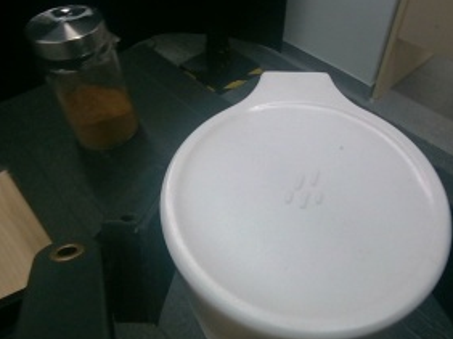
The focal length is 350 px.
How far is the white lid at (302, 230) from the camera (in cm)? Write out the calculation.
Actual size ~ 6.1 cm
Edges: (211, 118), (383, 330)
Size in the image = sqrt((383 - 211)**2 + (330 - 118)**2) = 273 px
Depth = focal length * actual size / size in the image = 350 * 6.1 / 273 = 7.8 cm
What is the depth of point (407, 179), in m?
0.080
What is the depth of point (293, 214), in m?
0.075
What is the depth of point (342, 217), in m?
0.074
